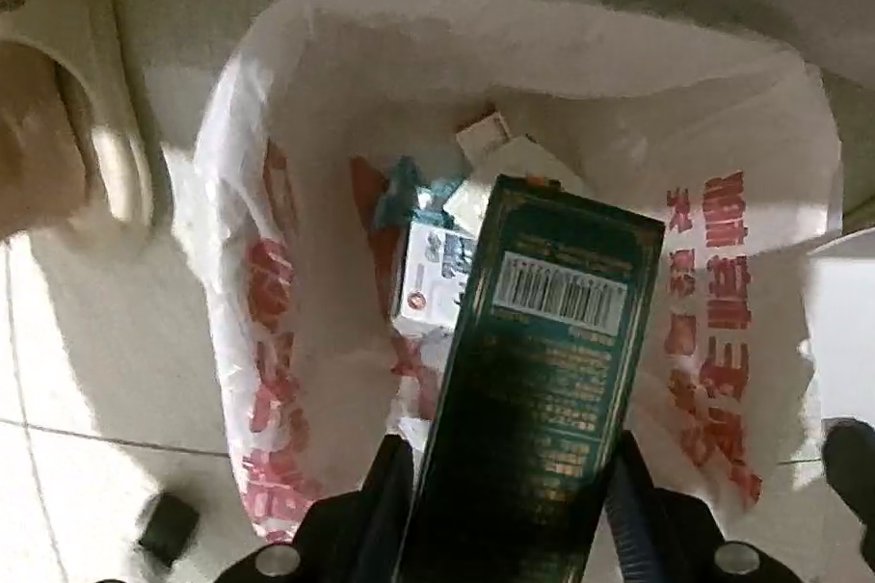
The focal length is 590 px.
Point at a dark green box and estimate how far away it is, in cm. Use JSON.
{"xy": [552, 309], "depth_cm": 10.6}
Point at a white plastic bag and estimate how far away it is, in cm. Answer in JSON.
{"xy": [707, 131], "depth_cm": 25.2}
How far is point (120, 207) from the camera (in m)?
0.315
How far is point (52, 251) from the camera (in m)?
0.332
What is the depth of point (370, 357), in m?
0.322
